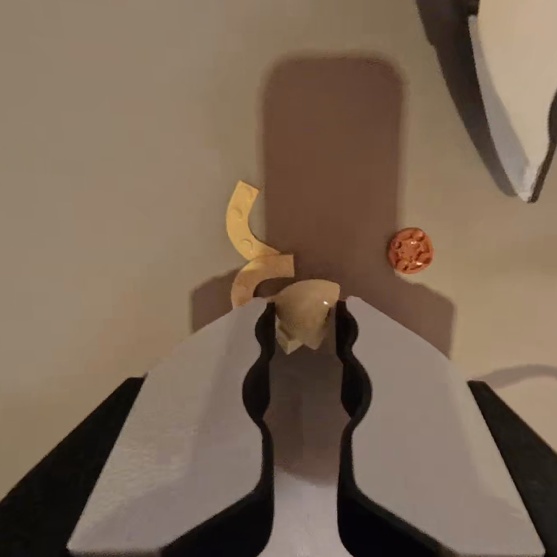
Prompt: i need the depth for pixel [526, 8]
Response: I'd say 0.109 m.

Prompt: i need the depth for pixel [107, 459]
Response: I'd say 0.075 m.

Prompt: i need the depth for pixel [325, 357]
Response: I'd say 0.170 m.

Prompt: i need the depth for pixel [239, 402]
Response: I'd say 0.087 m.

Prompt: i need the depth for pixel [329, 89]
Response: I'd say 0.164 m.

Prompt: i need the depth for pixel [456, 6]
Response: I'd say 0.156 m.

